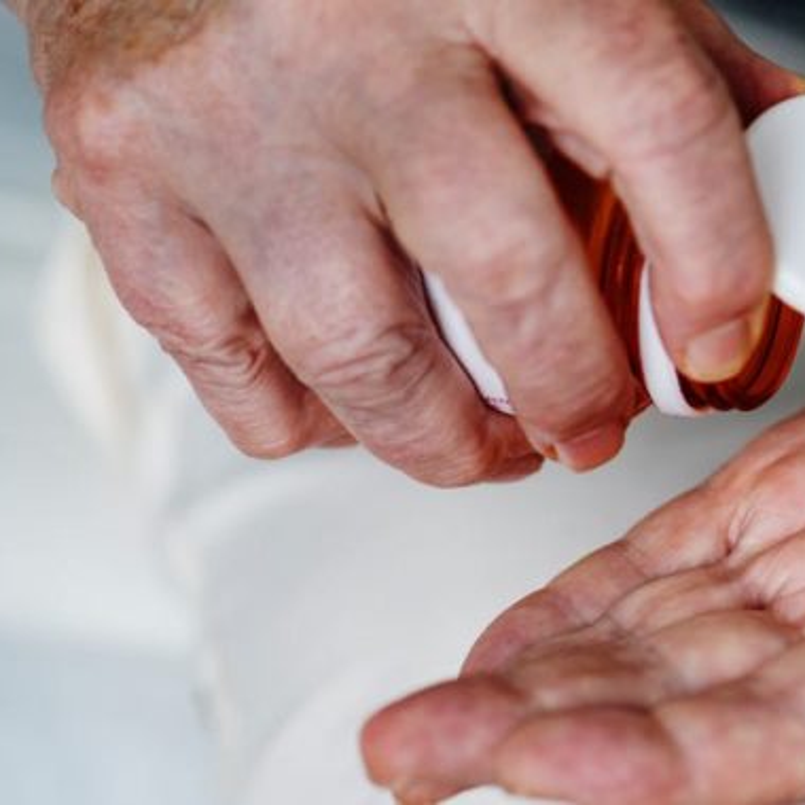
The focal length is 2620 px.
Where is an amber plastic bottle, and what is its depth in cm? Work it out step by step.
Position in the image: (628, 299)
Endpoints: (551, 176), (774, 395)
Size in the image = √((774 − 551)² + (395 − 176)²) = 313 px
Real size ≈ 5.3 cm
Depth = focal length × real size ÷ size in the image = 2620 × 5.3 ÷ 313 = 44.4 cm
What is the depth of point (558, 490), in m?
0.533
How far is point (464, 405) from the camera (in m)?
0.462
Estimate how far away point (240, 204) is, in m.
0.443
